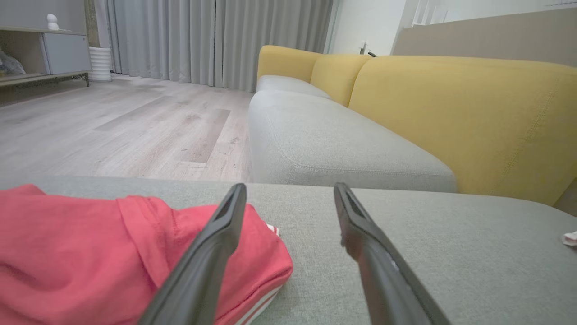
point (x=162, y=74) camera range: 307.8 centimeters.
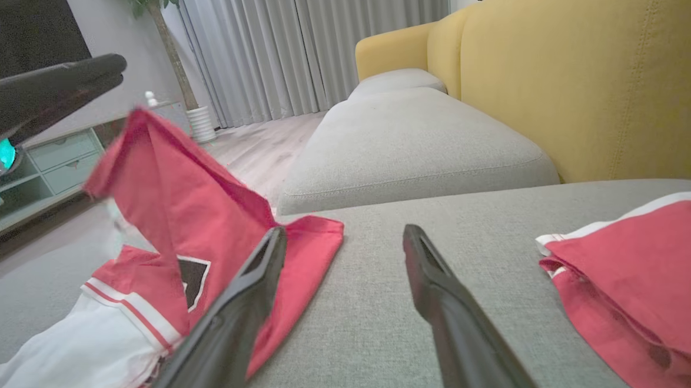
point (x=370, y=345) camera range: 18.5 centimeters.
